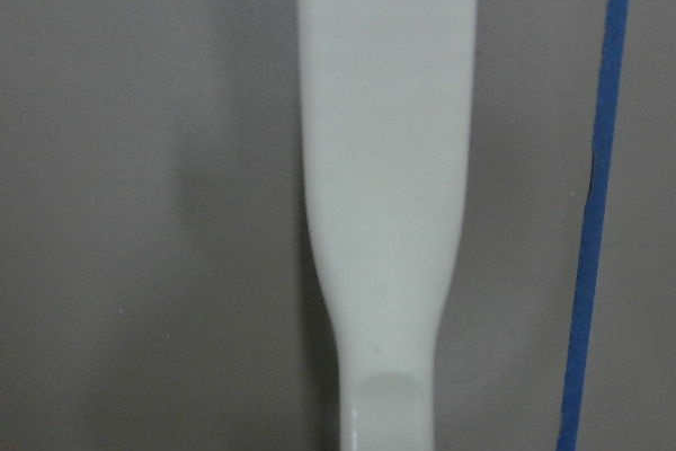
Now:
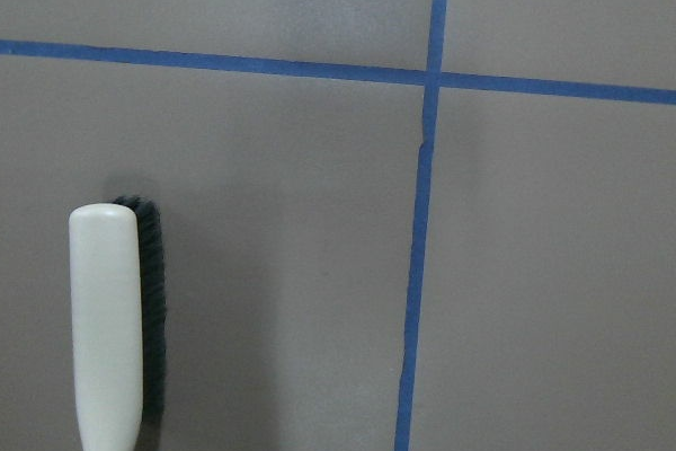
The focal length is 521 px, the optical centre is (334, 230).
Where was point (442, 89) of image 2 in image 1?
out of view
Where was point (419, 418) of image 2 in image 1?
[608, 261]
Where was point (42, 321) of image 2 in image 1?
[58, 141]
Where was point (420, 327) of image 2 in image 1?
[616, 129]
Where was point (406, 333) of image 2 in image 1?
[594, 138]
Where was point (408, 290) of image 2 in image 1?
[600, 73]
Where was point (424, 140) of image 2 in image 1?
out of view
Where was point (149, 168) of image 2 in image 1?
out of view
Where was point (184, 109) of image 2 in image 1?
out of view
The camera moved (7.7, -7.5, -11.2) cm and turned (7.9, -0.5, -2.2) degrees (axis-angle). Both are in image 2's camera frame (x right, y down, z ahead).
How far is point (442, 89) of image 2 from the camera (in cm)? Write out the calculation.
Match in image 1: out of view, so can't triangulate
Depth by eye ≈ 35.5 cm
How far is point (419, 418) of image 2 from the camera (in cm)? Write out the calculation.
Match in image 1: (608, 261)
Lens distortion: small
Corrected for the turn = (608, 261) rotated by (-7.9, 0.5, 2.2) degrees = (616, 345)
Shift in x = 616 - 419 = 197 px
Pixels from centre = 616 - 334 = 282 px
Depth = (focal length · move right - pixels from centre · move ahead) / shift = (521 · 7.7 - 282 · (-11.2)) / 197 = (4011.7 - (-3158.4)) / 197 = 7170.1 / 197 = 36.4 cm
